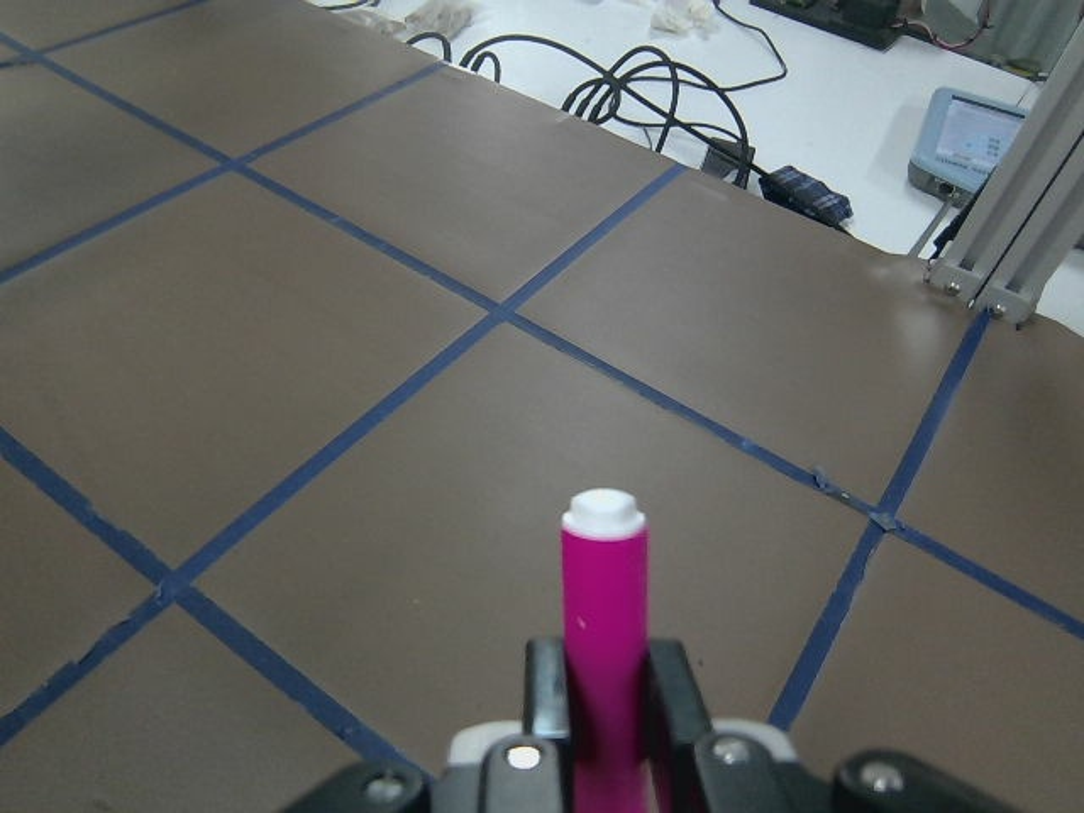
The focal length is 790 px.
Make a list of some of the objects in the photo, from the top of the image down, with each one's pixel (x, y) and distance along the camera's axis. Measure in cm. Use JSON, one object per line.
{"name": "black cable", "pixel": [598, 99], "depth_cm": 80.6}
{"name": "black power adapter", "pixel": [724, 158], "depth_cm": 72.7}

